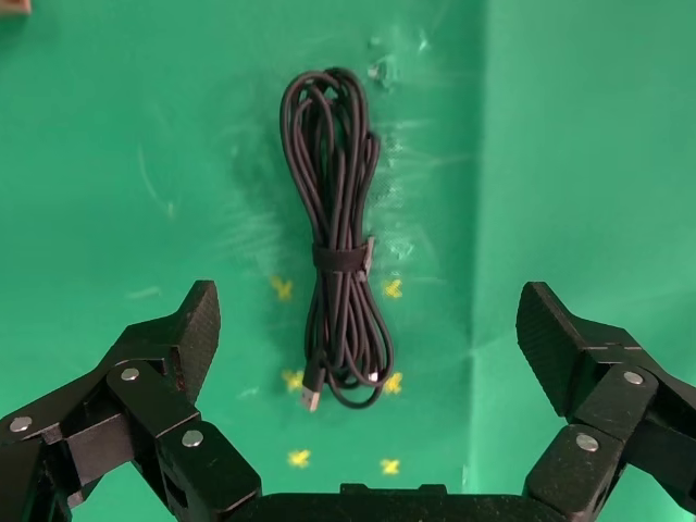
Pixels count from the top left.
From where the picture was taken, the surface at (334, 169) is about 236 millimeters away.
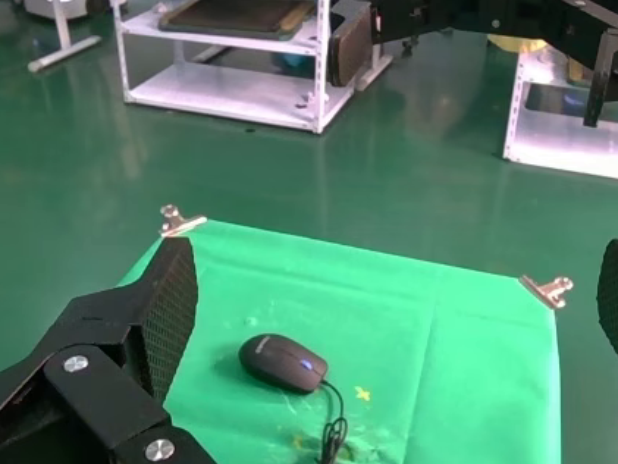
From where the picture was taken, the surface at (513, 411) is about 719 millimeters away.
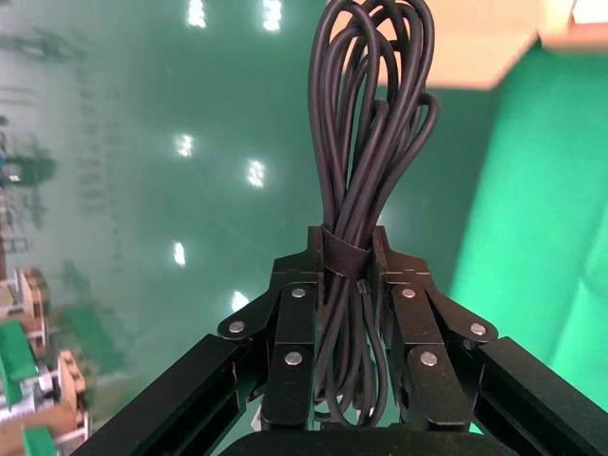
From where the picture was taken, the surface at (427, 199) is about 446 millimeters away.
